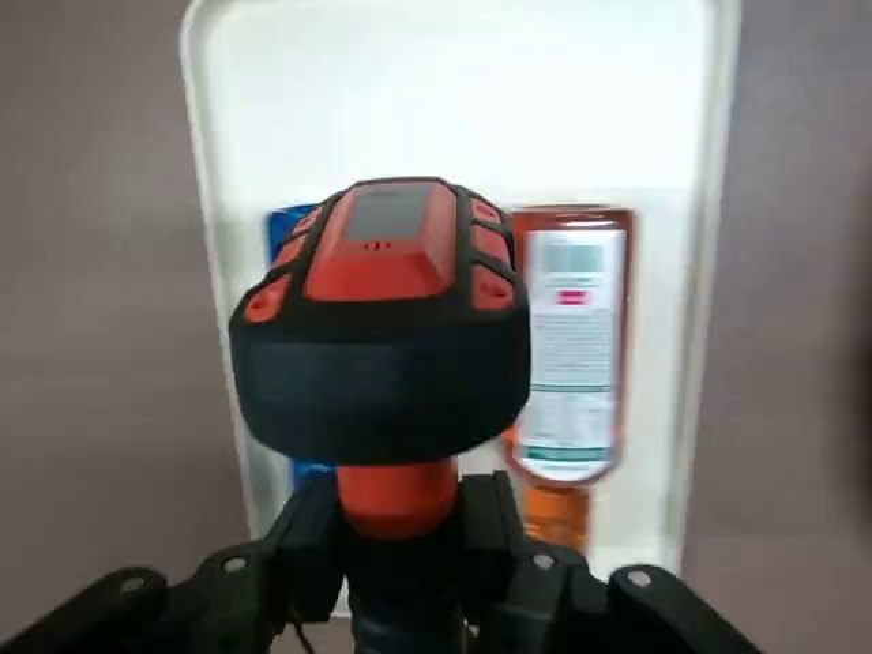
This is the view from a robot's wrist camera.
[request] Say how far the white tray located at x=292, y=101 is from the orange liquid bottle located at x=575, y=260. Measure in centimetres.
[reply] 17.1
